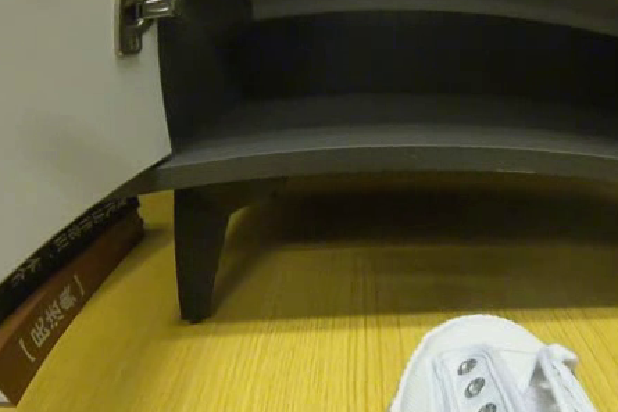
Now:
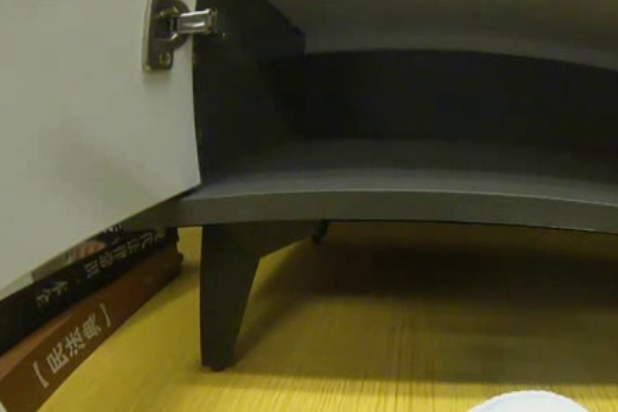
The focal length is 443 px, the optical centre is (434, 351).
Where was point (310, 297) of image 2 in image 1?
[274, 245]
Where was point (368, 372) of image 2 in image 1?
[338, 311]
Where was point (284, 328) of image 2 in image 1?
[253, 276]
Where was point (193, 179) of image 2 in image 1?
[165, 151]
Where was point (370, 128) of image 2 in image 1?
[319, 83]
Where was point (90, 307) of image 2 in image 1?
[65, 279]
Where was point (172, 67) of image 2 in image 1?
[141, 51]
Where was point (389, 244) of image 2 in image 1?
[343, 192]
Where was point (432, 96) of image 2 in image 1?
[379, 50]
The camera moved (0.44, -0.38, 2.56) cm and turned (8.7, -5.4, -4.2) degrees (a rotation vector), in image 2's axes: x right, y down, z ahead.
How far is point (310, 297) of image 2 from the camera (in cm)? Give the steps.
Match in image 1: (274, 245)
Lens distortion: too large to triangulate
Estimated depth: about 33.9 cm
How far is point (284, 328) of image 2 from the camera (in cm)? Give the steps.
Match in image 1: (253, 276)
Lens distortion: too large to triangulate
Estimated depth: about 30.2 cm
